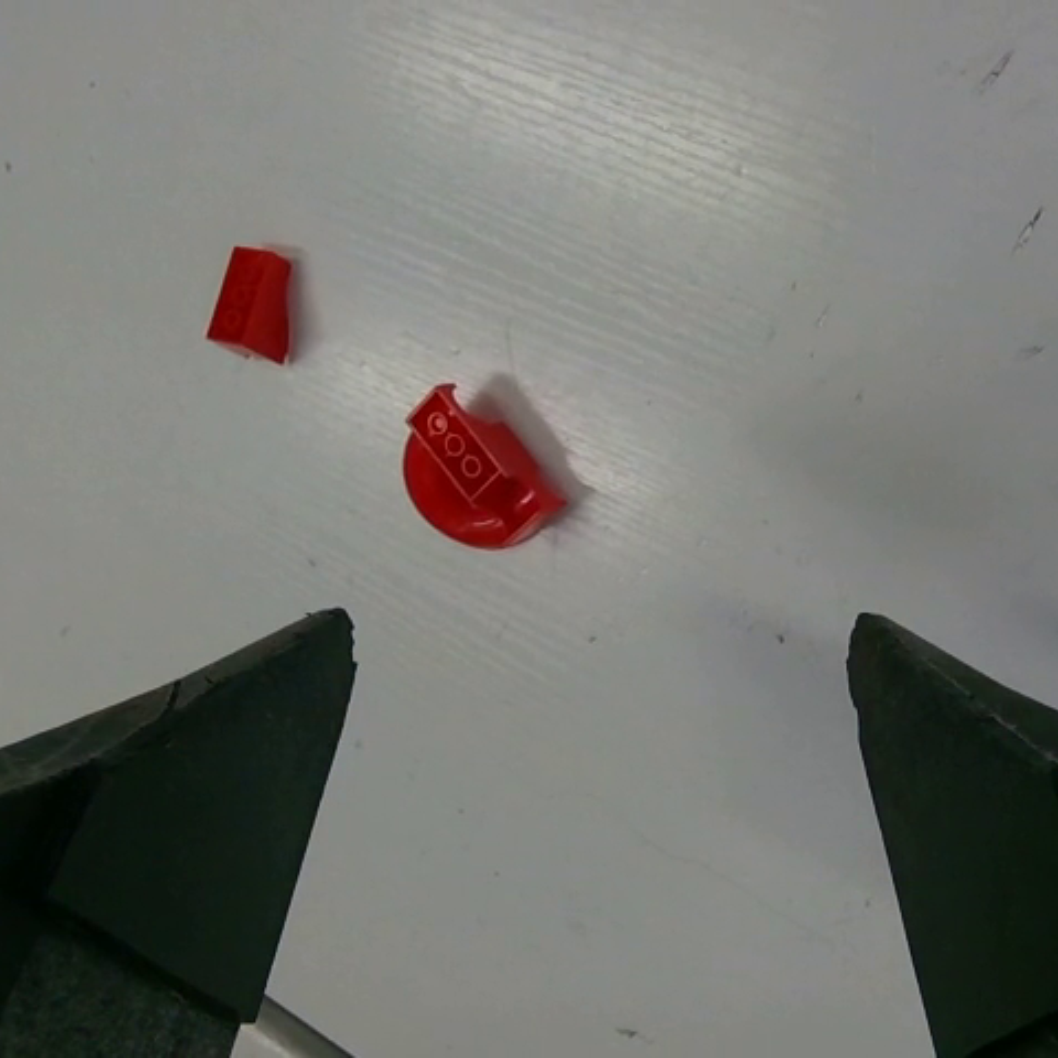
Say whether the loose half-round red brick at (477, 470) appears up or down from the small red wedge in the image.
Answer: down
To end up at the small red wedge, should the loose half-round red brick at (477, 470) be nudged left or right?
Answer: left
